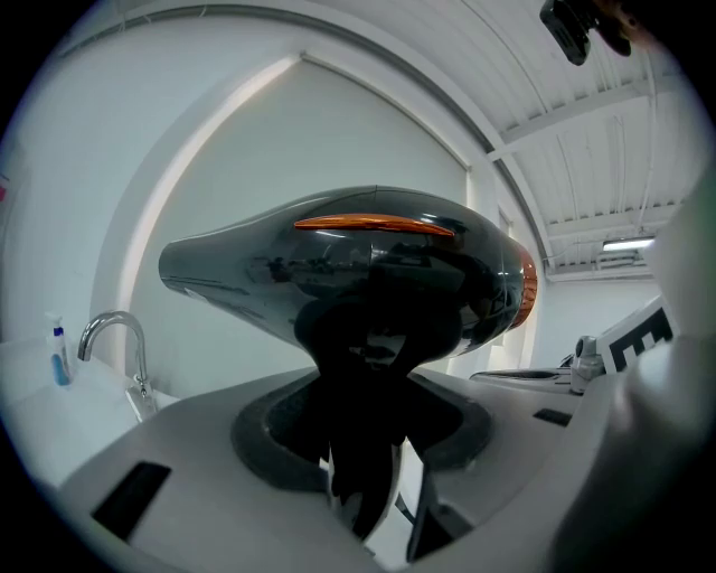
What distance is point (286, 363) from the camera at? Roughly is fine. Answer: 50 centimetres
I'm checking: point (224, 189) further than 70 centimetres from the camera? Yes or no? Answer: no
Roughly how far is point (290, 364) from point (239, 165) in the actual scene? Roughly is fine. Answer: 70 centimetres
